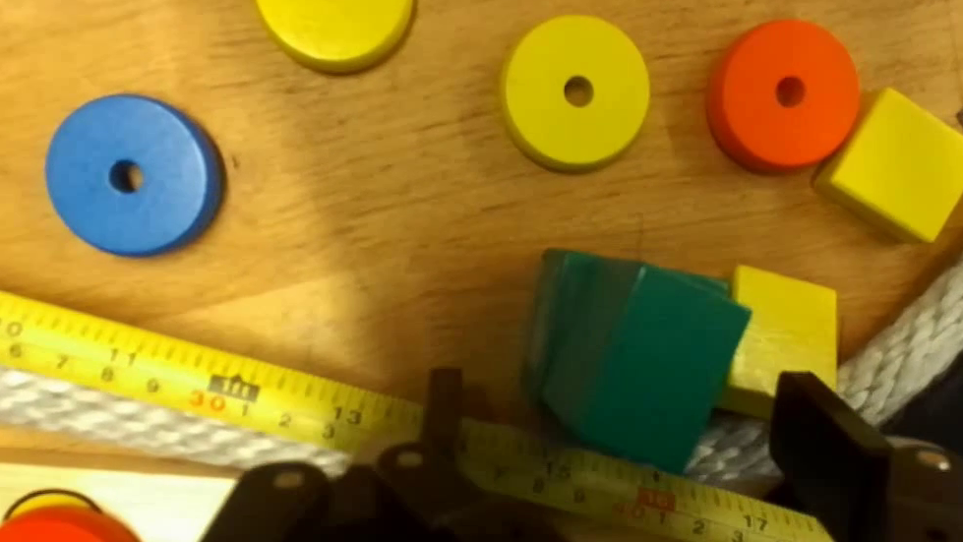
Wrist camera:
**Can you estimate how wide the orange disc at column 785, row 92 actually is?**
1.4 inches

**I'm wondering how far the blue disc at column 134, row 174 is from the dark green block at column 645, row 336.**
5.0 inches

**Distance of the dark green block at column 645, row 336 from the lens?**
5.2 inches

